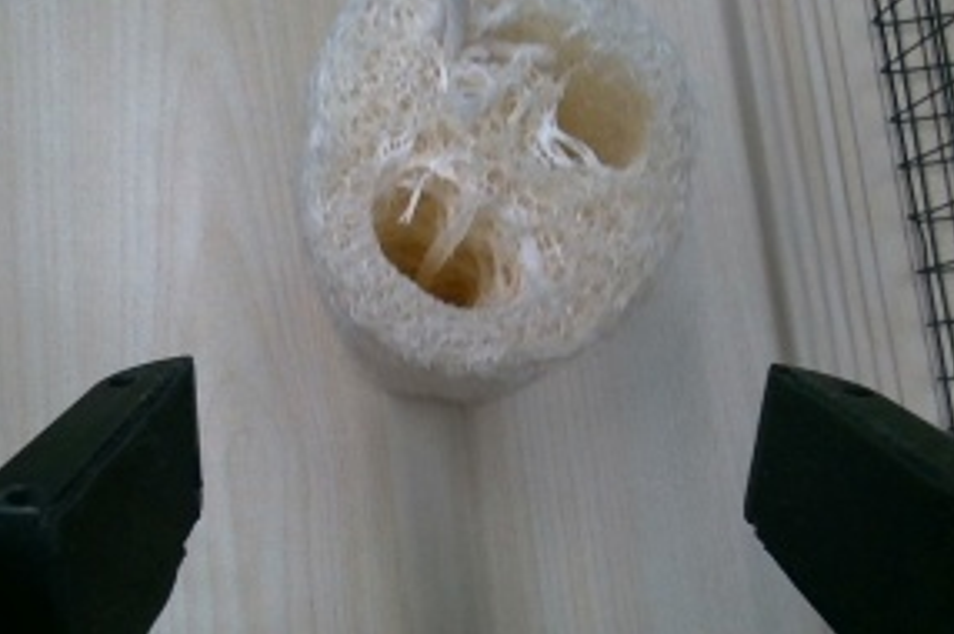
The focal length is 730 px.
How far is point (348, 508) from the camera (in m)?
0.176
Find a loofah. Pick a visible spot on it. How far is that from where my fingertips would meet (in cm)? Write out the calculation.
Where the fingertips would meet: at (459, 385), depth: about 11.2 cm
Loofah: at (495, 171), depth: about 10.4 cm
Ahead = object depth - fingertip depth = 10.4 - 11.2 = -0.8 cm
Right of the fingertips: about 0.5 cm
Down from the fingertips: about -3.1 cm
Straight-line distance = sqrt(ahead^2 + right^2 + down^2) = sqrt((-0.8)^2 + 0.5^2 + (-3.1)^2) = 3.2 cm
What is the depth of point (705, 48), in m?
0.188
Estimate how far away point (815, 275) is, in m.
0.182
